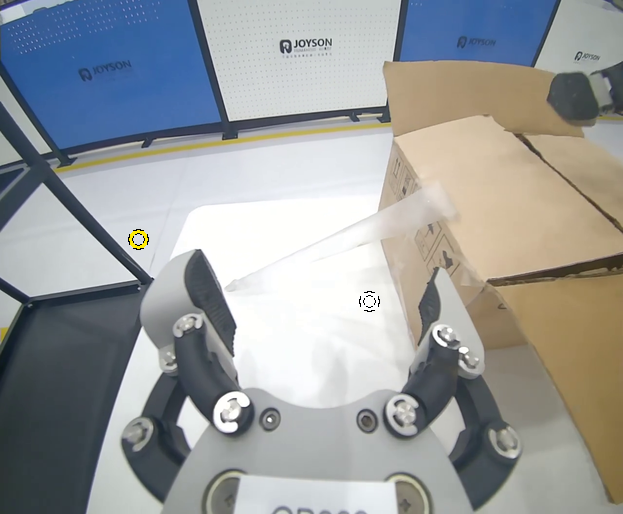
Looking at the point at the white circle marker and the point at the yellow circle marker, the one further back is the point at the yellow circle marker.
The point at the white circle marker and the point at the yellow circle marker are 143.6 centimeters apart.
